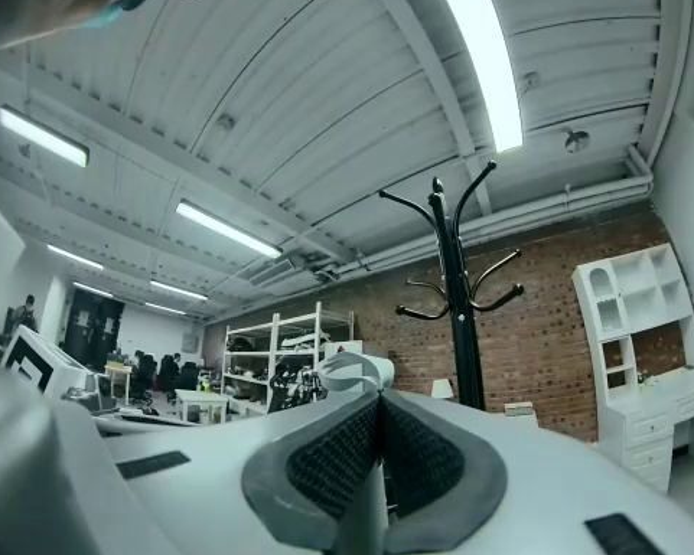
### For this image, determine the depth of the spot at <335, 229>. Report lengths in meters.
~2.786 m

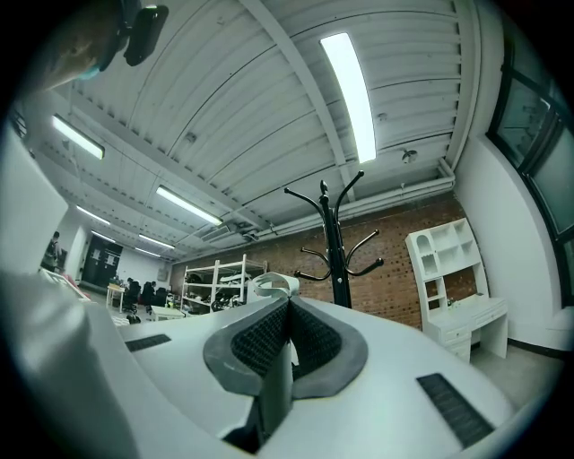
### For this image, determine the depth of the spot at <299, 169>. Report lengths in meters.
~1.833 m

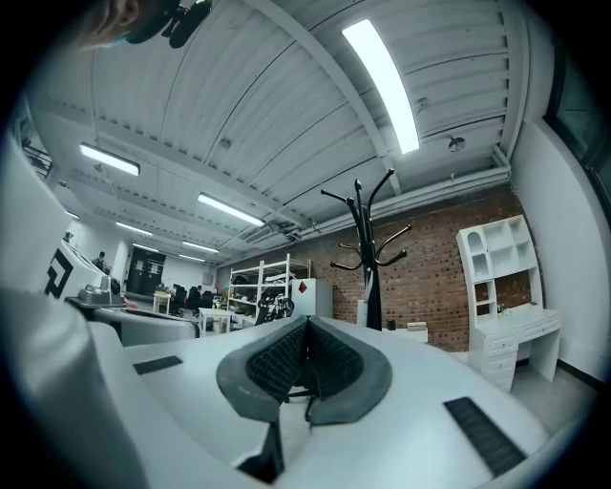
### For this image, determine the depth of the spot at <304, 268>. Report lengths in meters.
~3.187 m

